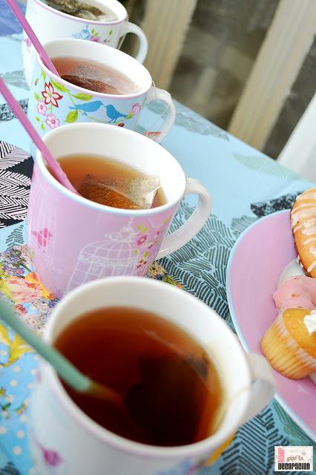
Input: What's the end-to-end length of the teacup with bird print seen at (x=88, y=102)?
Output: about 8.8 centimeters
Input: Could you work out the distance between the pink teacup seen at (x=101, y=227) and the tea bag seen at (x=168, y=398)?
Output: about 9.1 centimeters
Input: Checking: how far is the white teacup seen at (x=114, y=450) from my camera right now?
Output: about 30.8 centimeters
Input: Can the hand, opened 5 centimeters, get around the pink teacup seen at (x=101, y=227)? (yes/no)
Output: no
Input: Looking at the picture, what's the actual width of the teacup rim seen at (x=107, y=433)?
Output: about 8.1 centimeters
